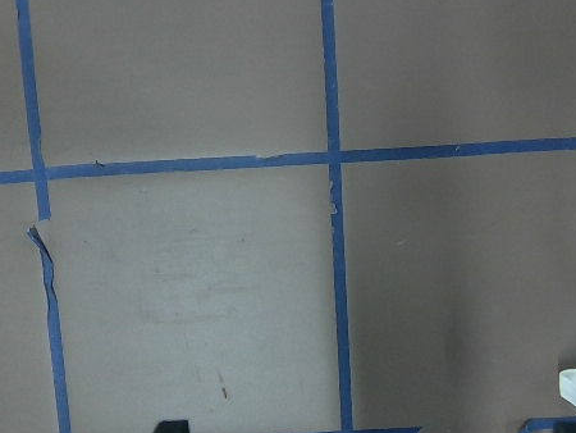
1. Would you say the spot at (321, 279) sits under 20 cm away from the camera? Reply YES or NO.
NO
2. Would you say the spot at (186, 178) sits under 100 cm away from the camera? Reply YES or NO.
YES
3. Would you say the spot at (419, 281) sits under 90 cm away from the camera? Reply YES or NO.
YES
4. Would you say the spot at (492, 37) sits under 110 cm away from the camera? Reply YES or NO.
YES
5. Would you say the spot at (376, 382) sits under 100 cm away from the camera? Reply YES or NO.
YES
